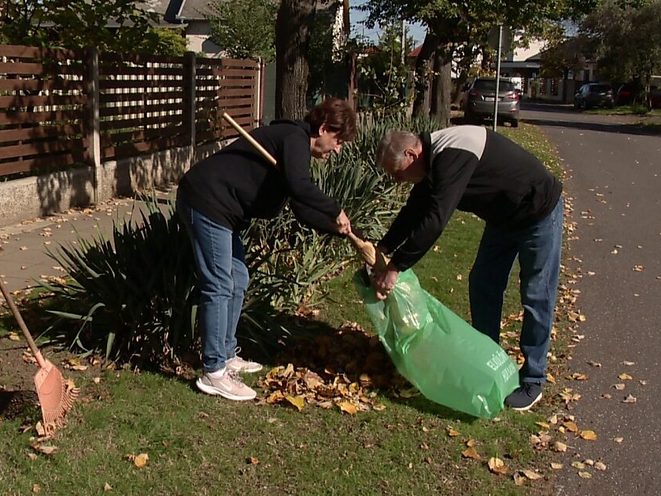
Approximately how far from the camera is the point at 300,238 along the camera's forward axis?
22.2 ft

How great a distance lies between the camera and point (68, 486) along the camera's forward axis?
354 cm

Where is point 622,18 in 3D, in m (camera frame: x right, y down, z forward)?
(16.77, -13.17, 49.38)

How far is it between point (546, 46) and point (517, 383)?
66053mm

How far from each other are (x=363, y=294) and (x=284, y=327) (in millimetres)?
780

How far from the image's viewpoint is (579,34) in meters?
54.9

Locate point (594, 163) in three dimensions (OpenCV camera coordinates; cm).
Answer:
(562, -180, 1836)

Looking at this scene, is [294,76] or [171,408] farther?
[294,76]

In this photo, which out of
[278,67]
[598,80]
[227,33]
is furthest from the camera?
[598,80]

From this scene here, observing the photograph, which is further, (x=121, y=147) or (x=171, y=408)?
(x=121, y=147)

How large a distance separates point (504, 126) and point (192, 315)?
25.3 meters

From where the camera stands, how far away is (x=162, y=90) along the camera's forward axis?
40.9ft

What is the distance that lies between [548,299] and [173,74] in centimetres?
920

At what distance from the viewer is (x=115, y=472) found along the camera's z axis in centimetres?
366

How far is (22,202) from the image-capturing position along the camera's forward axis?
8846 millimetres

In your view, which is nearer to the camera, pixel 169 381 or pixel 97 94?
pixel 169 381

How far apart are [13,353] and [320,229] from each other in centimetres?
195

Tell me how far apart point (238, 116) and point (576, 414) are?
463 inches

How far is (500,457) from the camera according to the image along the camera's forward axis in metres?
3.97

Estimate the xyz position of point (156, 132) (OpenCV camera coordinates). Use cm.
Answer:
(-239, -159, 1213)

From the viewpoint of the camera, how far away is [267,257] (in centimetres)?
533

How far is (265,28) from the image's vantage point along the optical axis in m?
26.7

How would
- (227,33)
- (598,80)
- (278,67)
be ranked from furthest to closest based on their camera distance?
(598,80), (227,33), (278,67)
